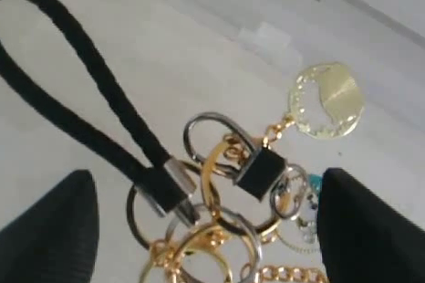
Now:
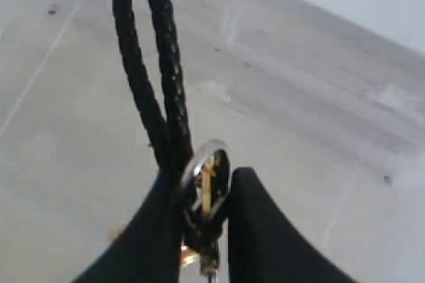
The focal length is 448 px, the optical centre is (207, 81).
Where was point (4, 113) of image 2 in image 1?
out of view
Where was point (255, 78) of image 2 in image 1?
[338, 13]
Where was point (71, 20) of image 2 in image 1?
out of view
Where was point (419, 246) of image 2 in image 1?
out of view
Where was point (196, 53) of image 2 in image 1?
out of view
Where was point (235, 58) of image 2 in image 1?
out of view
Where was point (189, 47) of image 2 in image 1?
out of view
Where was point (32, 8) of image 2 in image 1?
out of view
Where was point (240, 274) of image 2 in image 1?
on the gripper
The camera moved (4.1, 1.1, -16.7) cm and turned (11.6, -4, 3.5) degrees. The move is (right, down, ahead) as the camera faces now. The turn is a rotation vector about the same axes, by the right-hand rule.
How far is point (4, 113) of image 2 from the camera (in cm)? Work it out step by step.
In image 1: out of view, so can't triangulate
Estimated depth ≈ 38.9 cm
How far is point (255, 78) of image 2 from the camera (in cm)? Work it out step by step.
In image 1: (338, 13)
Lens distortion: small
Without the rotation = (338, 13) rotated by (-11.6, 4, -3.5) degrees = (369, 95)
Disparity in x = 369 - 255 = 114 px
Pixels from centre = 369 - 207 = 162 px
Depth = (focal length · move right - pixels from centre · move ahead) / disparity = (448 · 4.1 - 162 · (-16.7)) / 114 = (1836.8 - (-2705.4)) / 114 = 4542.2 / 114 = 39.8 cm
